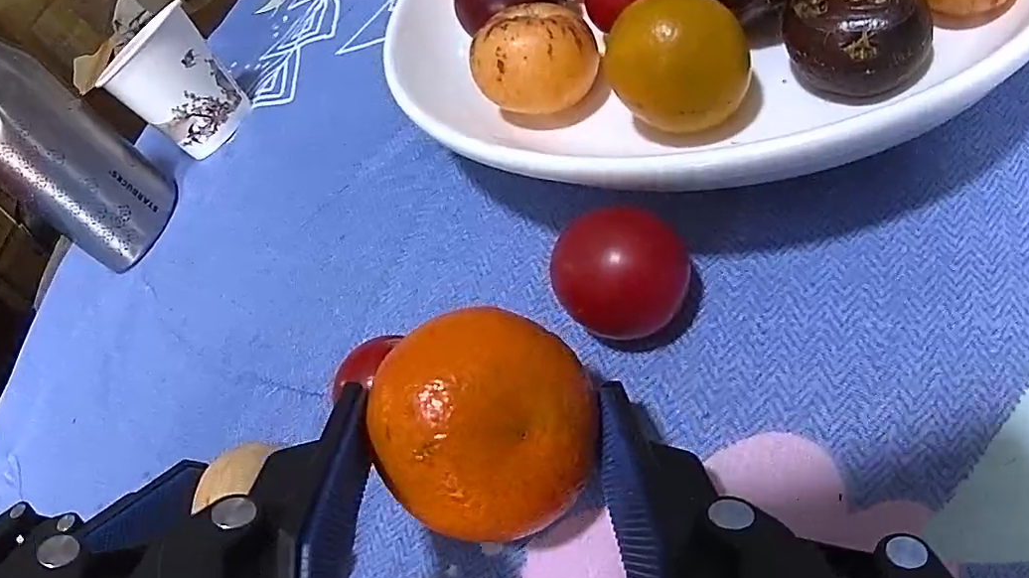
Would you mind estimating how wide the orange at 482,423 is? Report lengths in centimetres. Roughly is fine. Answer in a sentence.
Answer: The orange at 482,423 measures 4 centimetres across.
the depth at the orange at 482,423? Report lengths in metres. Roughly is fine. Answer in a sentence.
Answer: The camera is separated from the orange at 482,423 by 0.10 metres.
